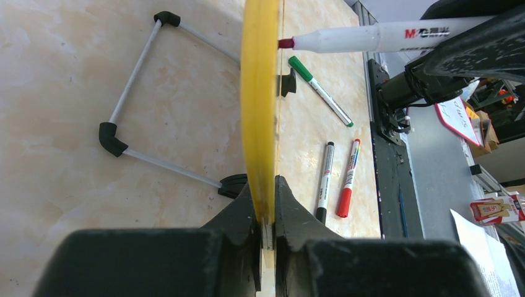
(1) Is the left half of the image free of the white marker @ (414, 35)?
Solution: yes
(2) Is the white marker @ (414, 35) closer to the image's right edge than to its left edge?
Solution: yes
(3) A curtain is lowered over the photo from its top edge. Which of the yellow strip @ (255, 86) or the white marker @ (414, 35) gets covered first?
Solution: the white marker
